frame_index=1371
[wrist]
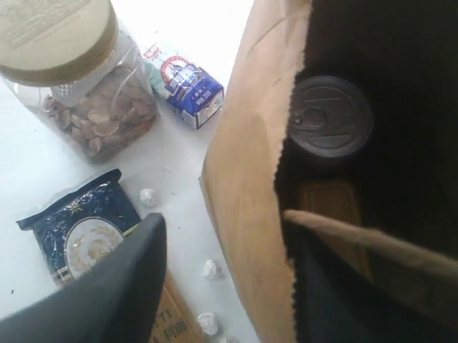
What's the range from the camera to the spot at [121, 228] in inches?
12.7 inches

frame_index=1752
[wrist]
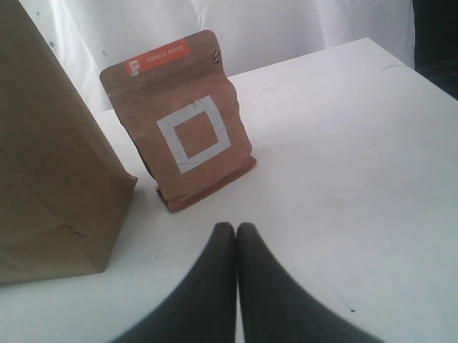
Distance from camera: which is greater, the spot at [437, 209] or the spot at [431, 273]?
the spot at [437, 209]

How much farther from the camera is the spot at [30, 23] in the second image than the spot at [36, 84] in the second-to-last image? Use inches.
4.2 inches

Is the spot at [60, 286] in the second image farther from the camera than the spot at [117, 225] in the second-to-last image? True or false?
true

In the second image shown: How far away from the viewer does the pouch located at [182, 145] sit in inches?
15.4 inches

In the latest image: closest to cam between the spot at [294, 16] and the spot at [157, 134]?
the spot at [157, 134]

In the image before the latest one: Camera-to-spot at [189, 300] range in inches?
12.7 inches

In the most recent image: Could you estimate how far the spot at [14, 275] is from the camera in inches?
14.6 inches

